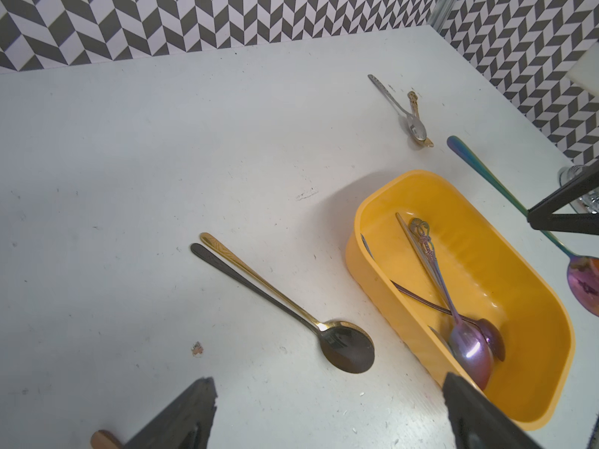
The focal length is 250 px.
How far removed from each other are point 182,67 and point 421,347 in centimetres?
48.8

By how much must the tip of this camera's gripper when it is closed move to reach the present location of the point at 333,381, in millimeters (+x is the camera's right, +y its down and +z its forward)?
(26, 88, 144)

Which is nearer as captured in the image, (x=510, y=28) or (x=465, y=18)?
(x=510, y=28)

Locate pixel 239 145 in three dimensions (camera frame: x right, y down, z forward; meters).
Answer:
(-0.080, -0.100, 0.360)

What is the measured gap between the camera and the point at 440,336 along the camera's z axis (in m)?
0.27

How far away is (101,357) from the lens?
8.50 inches

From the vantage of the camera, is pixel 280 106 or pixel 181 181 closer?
pixel 181 181

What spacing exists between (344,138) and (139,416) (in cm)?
40.1

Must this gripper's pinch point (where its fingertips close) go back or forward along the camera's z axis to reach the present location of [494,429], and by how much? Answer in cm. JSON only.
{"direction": "back", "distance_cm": 3.3}

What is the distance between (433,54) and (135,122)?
667 mm

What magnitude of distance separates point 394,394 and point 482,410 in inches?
8.31

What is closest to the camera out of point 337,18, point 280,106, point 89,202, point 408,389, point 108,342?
point 108,342

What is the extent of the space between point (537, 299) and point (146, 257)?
422 millimetres

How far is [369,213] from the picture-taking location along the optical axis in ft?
1.02

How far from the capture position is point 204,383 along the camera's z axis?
8.2 cm

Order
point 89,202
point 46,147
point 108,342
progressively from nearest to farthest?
1. point 108,342
2. point 89,202
3. point 46,147

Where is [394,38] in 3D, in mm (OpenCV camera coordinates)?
(232, -418, 619)

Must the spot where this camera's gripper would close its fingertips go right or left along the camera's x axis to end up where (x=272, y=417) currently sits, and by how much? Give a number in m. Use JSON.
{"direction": "left", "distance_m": 0.030}

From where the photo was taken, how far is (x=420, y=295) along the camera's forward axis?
0.30 meters

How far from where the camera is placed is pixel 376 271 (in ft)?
0.77

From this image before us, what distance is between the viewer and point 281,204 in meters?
0.33

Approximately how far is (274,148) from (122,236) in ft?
0.69

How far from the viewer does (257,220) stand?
30.6 centimetres

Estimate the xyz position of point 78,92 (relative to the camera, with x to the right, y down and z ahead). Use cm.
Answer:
(-28.1, -15.7, 35.4)

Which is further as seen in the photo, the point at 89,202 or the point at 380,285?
the point at 89,202

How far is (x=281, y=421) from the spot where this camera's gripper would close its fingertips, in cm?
16.3

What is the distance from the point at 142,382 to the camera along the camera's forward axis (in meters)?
0.21
